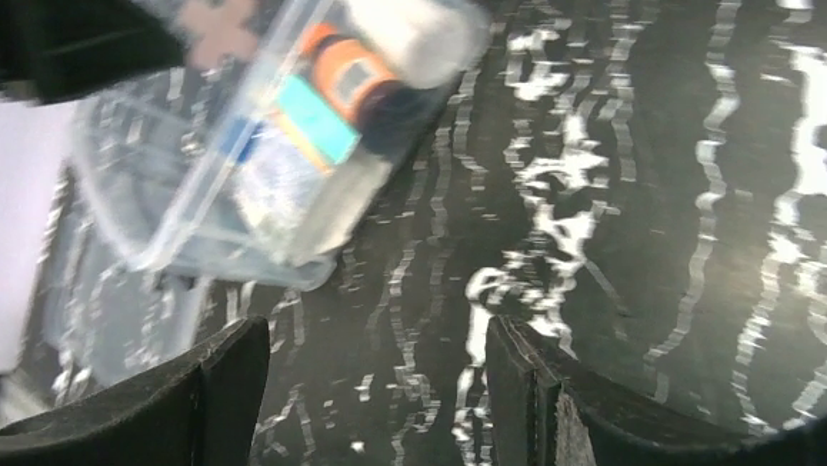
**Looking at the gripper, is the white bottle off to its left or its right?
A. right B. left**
A.

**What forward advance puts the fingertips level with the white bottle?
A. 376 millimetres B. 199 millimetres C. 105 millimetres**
B.

